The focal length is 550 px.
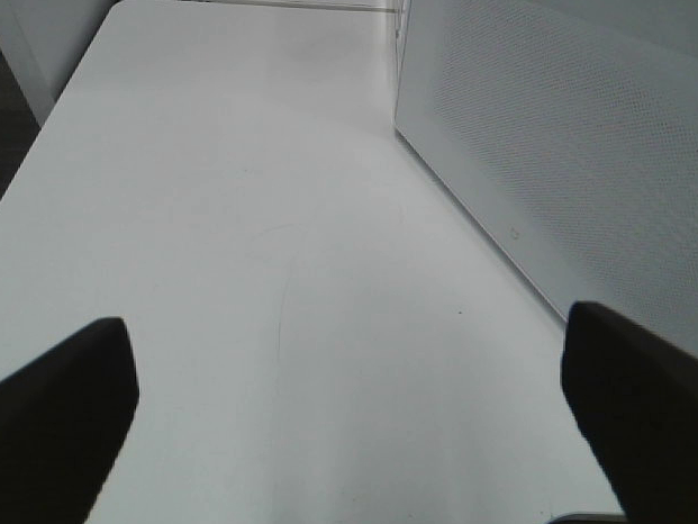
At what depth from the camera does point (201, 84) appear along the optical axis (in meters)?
0.58

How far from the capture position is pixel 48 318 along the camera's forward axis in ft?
1.32

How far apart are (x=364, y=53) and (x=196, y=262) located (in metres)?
0.33

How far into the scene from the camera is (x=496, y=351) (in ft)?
1.32

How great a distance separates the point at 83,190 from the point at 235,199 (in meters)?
0.13

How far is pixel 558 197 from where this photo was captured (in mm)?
366

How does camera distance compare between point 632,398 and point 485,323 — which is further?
point 485,323

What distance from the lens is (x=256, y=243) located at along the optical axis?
0.45 meters

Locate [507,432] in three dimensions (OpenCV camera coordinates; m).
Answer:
(0.102, 0.110, 0.366)

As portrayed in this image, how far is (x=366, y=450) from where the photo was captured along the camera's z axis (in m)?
0.36

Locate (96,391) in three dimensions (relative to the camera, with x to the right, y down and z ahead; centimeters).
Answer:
(-4.7, 2.4, 10.6)

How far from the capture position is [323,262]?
1.453ft

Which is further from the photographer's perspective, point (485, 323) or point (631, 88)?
point (485, 323)

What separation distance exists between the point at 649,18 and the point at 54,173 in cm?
46.5

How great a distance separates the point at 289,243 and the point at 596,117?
244mm

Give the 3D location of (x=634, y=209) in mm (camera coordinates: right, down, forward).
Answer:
(161, -30, 314)

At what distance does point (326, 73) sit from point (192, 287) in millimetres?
299

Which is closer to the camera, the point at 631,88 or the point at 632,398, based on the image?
the point at 632,398

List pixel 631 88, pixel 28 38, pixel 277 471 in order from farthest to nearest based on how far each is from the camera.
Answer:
1. pixel 28 38
2. pixel 277 471
3. pixel 631 88

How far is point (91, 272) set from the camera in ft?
1.41

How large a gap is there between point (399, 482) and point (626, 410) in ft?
0.88

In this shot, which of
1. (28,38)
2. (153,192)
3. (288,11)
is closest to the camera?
(153,192)

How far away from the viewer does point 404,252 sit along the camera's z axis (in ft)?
1.48
